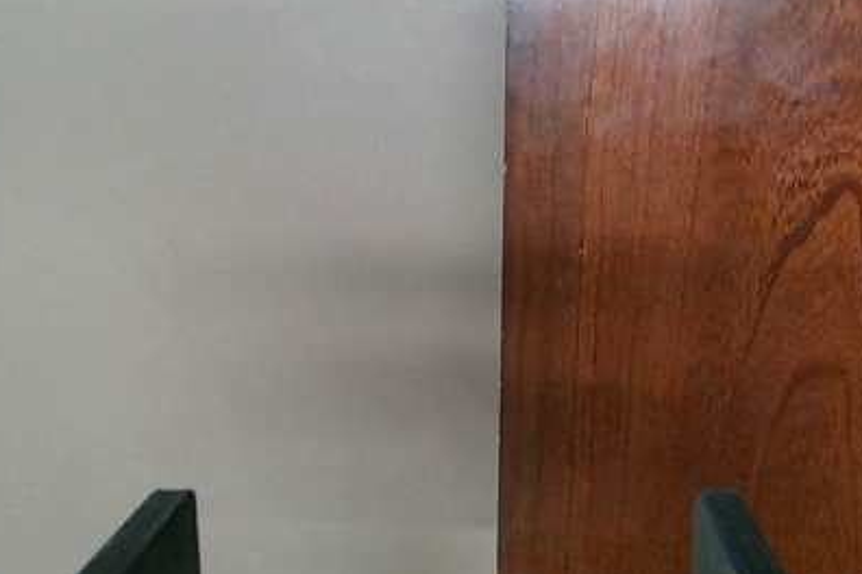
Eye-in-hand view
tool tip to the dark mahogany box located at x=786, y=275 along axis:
0.23 meters
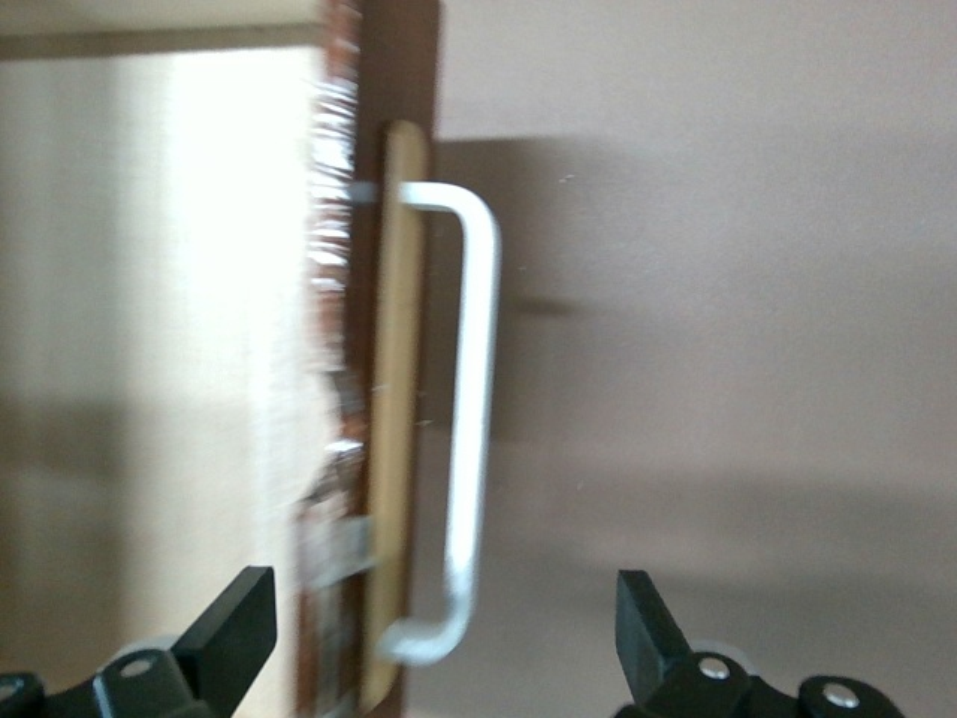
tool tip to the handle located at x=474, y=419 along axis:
0.04 meters
